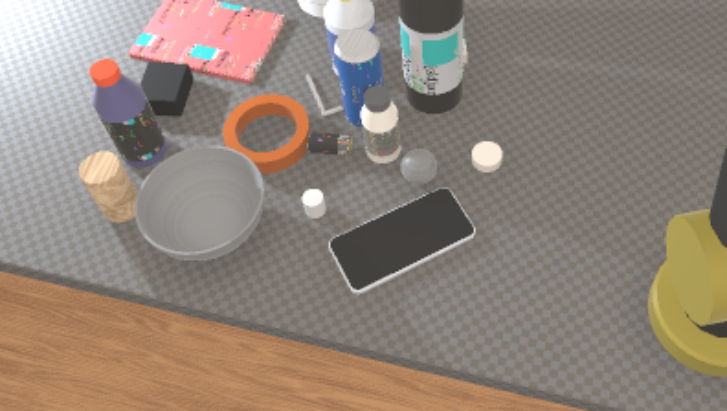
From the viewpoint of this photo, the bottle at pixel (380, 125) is 968 mm away.
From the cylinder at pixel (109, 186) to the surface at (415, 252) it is 347 mm.
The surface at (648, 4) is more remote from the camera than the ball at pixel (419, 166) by 153 mm.
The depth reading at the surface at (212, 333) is 1625 mm.
